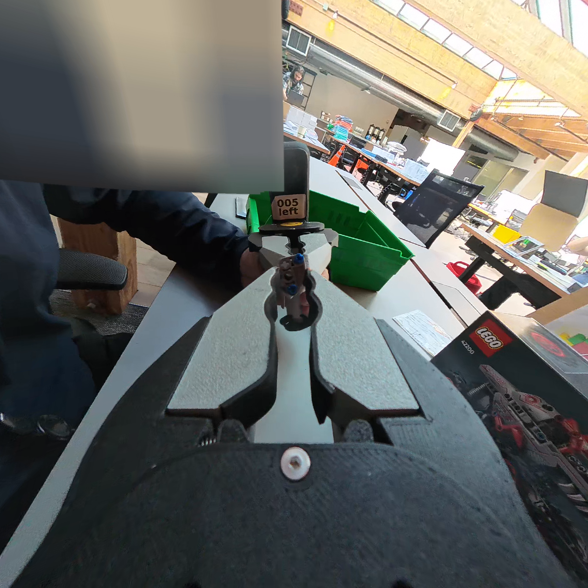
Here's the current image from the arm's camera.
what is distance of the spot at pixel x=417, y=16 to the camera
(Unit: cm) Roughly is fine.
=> 496 cm
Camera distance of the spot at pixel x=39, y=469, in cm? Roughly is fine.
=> 21 cm
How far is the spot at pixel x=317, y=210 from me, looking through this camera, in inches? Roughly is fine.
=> 23 in
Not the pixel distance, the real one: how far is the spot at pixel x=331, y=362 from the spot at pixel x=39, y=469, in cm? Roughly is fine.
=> 30 cm
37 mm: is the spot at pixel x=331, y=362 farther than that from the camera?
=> yep
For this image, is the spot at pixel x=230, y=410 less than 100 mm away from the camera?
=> yep
